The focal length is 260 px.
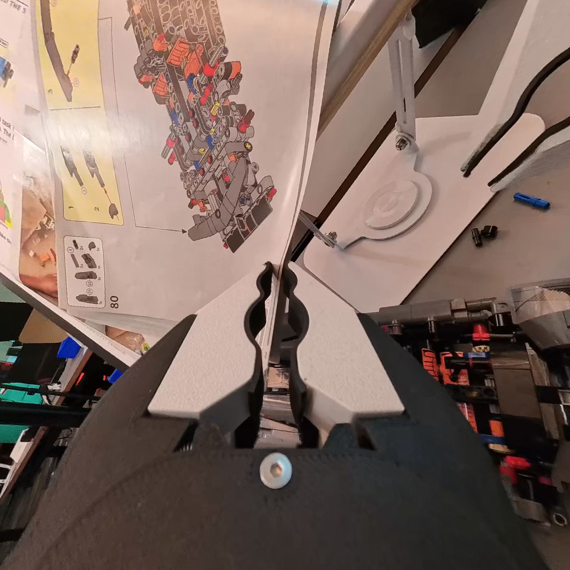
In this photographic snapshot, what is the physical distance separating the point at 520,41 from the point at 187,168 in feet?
0.500

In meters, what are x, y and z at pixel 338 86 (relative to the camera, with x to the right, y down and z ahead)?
(0.033, -0.125, 0.168)

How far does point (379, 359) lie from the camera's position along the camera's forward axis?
0.077 metres

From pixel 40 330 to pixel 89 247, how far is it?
1944mm

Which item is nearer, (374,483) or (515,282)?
(374,483)

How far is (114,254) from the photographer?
0.181 meters

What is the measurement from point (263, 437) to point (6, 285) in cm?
30.3

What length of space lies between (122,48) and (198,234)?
4.15 inches

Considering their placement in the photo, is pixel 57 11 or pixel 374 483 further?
pixel 57 11

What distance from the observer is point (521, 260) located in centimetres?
20.0

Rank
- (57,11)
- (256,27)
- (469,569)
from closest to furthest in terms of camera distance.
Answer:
(469,569), (256,27), (57,11)

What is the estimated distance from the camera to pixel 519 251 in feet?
0.664

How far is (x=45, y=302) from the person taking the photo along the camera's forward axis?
24.4 cm

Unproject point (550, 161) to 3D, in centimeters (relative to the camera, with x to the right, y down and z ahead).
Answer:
(11.0, -5.1, 11.2)

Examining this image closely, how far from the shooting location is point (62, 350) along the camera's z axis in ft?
5.799

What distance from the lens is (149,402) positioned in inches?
2.50

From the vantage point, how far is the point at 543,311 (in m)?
0.143

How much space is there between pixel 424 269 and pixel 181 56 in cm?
23.6

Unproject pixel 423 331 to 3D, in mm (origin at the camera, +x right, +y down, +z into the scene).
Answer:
(101, 35, 190)

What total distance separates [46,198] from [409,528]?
0.283 meters

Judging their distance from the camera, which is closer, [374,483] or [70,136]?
[374,483]

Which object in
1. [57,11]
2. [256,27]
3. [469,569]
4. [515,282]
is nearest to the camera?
[469,569]

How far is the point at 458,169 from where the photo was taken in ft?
0.857
